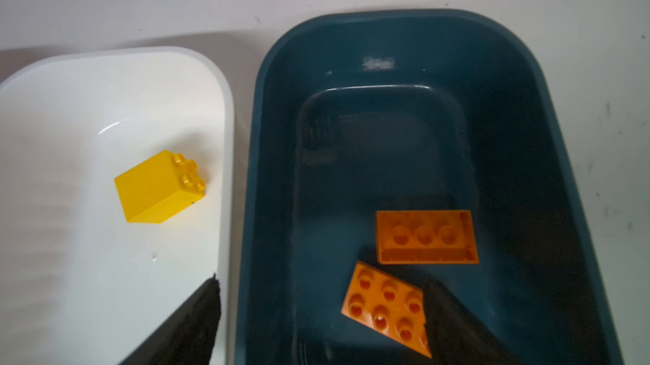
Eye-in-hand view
(1) In the wrist camera image, what side-to-side and up-down translation aligns the tool tip with the white tray at (50,87)?
(A) right by 7.6 inches / up by 1.9 inches (B) right by 7.6 inches / down by 1.9 inches (C) left by 7.6 inches / down by 1.9 inches (D) left by 7.6 inches / up by 1.9 inches
Solution: (D)
(2) Tool tip moves 2 inches along its heading. Still short of the white tray at (50,87) afterwards?
(A) Yes (B) No
Solution: (A)
(3) How should I move, left or right, to get my gripper in line with the yellow brick at (156,187)?
(A) right (B) left
Solution: (B)
(4) how much further does the gripper need to advance to be level with the yellow brick at (156,187)
(A) 2.8 inches (B) 1.4 inches (C) 0.7 inches (D) 0.3 inches
Solution: (A)
